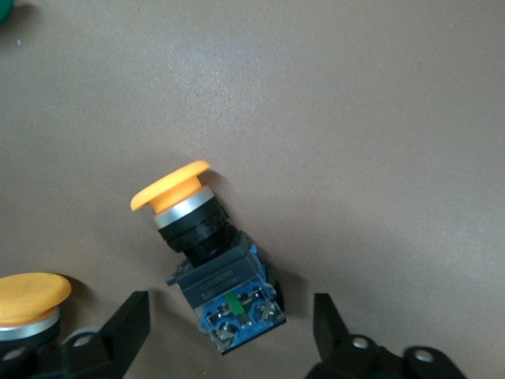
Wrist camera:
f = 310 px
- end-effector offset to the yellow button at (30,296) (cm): 9.1 to the left, 1.5 up and 2.4 back
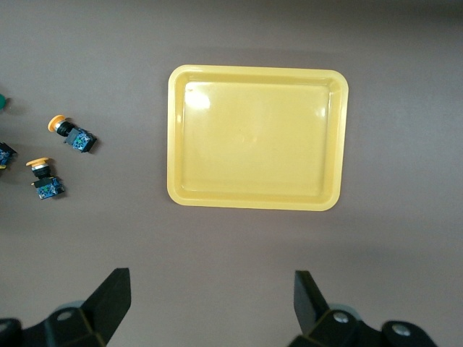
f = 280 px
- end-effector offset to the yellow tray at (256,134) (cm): 6.0 to the right, 9.4 up and 40.5 forward
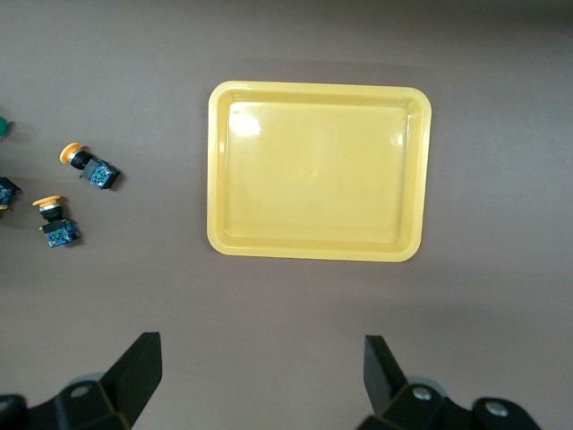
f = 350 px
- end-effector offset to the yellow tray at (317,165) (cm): 6.0 to the right, 9.5 up and 40.6 forward
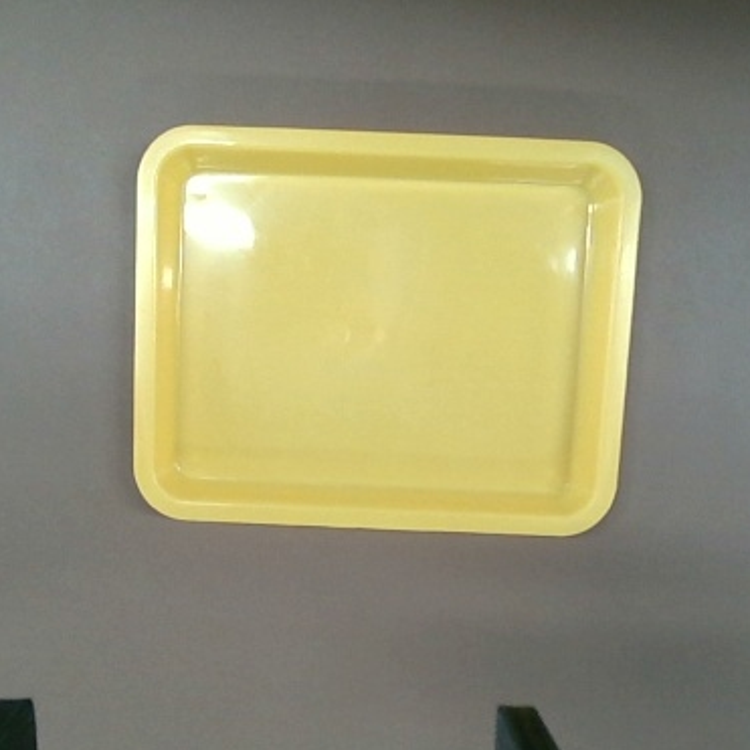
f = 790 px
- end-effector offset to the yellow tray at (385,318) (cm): 5.8 to the right, 9.8 up and 40.5 forward
